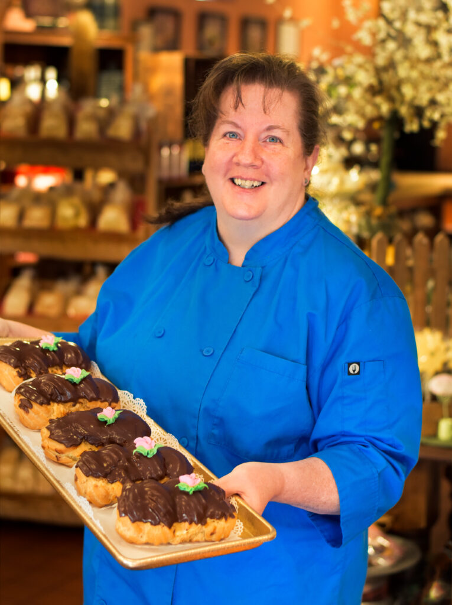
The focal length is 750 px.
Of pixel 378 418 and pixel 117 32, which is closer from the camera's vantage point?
pixel 378 418

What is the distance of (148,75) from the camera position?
16.9ft

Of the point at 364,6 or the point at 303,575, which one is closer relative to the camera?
the point at 303,575

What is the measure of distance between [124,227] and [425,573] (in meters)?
2.04

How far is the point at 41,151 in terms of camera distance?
141 inches

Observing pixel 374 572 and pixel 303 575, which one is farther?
pixel 374 572

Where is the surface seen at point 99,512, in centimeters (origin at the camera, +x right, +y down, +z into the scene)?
(-23, 38, 136)

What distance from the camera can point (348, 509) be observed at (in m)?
1.33

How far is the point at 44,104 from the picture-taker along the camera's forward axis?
12.3ft

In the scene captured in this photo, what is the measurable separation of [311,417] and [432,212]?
704 centimetres

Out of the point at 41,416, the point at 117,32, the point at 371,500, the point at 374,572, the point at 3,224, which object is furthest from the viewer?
the point at 117,32

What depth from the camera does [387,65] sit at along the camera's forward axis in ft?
14.2

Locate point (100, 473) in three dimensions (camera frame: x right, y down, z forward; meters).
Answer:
(-0.24, 0.33, 1.42)

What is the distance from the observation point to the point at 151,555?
116 centimetres

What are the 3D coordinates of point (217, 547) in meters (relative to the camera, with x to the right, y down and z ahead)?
(-0.01, 0.38, 1.15)

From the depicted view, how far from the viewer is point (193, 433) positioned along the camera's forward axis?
1586 millimetres

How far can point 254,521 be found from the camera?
122 cm

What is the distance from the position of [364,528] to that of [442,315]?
110 inches

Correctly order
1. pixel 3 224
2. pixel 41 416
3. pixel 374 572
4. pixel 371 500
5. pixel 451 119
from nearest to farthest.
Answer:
pixel 371 500 < pixel 41 416 < pixel 374 572 < pixel 3 224 < pixel 451 119

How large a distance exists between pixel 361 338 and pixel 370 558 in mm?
1638

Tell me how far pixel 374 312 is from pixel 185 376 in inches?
16.8

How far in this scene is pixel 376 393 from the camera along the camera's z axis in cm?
139

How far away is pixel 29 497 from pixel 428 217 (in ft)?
17.5
